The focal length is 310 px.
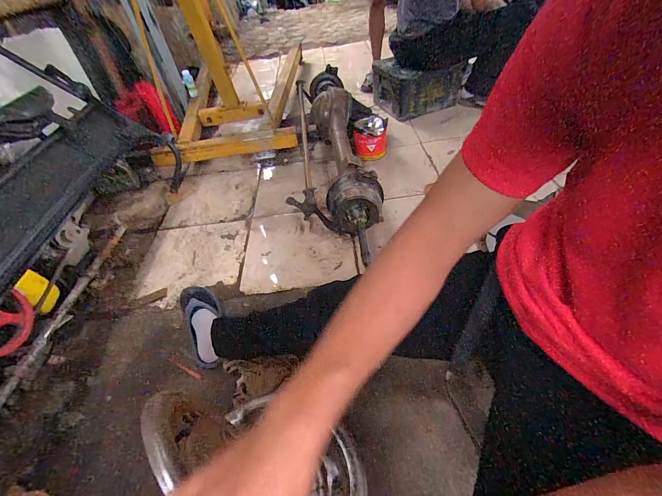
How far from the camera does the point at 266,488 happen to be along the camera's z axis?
0.223m

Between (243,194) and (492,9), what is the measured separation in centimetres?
152.2

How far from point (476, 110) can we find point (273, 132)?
108.7 cm

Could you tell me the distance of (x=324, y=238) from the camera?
119.9 cm

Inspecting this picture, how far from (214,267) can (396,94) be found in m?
1.387

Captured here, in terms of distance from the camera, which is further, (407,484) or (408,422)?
(408,422)

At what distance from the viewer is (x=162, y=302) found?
1.056 meters

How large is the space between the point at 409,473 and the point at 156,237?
1.208 metres

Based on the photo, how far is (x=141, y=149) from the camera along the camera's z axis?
1.356m

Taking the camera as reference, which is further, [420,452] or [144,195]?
[144,195]

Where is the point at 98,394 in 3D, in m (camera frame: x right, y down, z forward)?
(-0.638, 0.402, 0.861)

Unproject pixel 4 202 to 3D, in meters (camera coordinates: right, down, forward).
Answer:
(-0.980, -0.138, 0.944)

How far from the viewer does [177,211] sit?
1.406 meters

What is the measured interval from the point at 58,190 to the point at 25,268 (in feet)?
0.893

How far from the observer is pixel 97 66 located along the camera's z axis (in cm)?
157.2

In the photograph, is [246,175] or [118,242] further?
[246,175]

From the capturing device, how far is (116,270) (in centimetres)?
112.4

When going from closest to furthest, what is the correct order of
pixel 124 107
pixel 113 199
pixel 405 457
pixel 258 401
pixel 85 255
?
1. pixel 258 401
2. pixel 405 457
3. pixel 85 255
4. pixel 113 199
5. pixel 124 107

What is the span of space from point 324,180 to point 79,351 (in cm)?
105.6

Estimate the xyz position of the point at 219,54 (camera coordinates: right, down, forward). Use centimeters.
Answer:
(-54.9, -95.3, 155.2)

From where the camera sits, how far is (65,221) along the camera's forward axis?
1.055 metres

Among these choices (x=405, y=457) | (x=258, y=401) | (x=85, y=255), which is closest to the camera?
(x=258, y=401)

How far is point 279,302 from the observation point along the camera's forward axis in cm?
97.9
